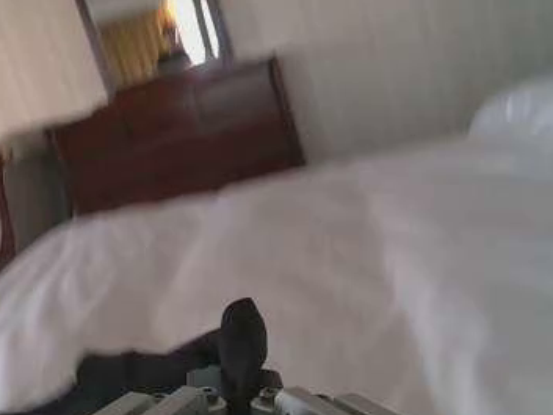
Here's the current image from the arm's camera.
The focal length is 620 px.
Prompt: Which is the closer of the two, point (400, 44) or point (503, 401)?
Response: point (503, 401)

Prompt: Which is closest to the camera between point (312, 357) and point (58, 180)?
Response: point (312, 357)

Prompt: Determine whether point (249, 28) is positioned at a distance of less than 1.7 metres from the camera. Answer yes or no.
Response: No.

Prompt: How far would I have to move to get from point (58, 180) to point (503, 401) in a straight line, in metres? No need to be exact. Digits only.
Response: 3.0

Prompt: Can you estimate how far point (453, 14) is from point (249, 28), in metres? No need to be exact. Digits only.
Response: 1.0

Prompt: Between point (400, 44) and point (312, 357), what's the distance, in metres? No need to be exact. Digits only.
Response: 2.9

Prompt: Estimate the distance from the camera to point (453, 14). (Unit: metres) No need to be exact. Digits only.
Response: 3.2

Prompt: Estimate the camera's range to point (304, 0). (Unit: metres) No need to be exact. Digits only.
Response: 3.2

